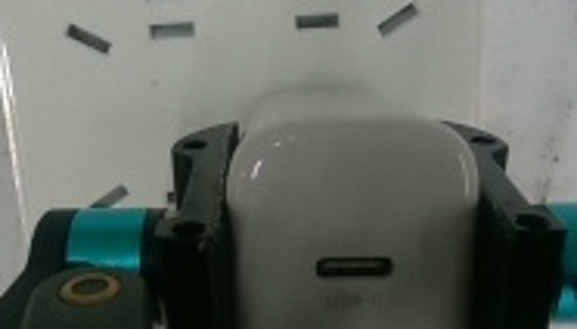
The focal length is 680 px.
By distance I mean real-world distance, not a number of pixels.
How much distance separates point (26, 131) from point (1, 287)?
51 millimetres

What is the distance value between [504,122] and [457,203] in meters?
0.078

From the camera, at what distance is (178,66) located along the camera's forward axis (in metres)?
0.119

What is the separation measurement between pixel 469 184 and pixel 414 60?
42 millimetres

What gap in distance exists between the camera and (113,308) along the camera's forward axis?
0.227 ft

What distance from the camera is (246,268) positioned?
0.086 metres

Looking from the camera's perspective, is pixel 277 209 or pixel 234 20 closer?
pixel 277 209

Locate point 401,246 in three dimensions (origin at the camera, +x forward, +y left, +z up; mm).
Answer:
(86, -14, -11)

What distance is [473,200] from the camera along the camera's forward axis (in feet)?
0.285

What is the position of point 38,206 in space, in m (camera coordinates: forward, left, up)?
(0.121, 0.045, -0.008)

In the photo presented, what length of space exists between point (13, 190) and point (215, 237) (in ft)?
0.282

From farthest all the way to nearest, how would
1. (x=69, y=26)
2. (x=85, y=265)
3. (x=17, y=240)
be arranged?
(x=17, y=240) > (x=69, y=26) > (x=85, y=265)

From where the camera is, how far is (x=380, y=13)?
121 millimetres

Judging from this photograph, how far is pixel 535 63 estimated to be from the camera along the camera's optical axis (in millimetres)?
156

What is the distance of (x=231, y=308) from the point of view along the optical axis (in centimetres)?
8.9

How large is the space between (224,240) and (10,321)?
2.7 cm

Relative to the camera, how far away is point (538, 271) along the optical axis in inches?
3.12

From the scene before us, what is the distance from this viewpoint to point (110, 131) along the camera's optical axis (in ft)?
0.393

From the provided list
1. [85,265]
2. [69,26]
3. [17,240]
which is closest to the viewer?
[85,265]

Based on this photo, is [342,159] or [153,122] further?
[153,122]

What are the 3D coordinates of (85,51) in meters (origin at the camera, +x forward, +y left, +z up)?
(0.117, 0.035, 0.019)

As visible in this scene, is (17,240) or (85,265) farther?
(17,240)

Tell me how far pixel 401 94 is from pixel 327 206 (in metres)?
0.045
